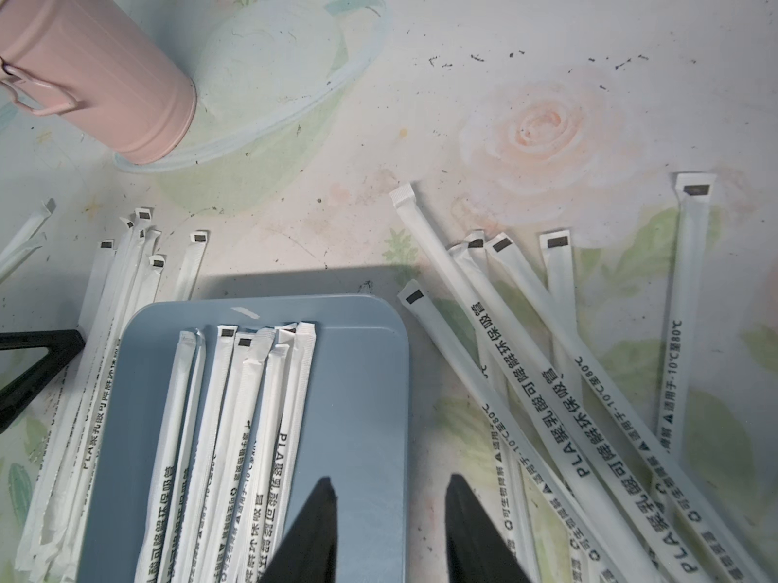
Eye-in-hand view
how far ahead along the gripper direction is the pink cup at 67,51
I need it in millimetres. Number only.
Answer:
197
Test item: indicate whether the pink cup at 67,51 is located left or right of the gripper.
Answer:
left
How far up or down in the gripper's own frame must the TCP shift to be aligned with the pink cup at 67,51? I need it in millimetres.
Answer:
up 129
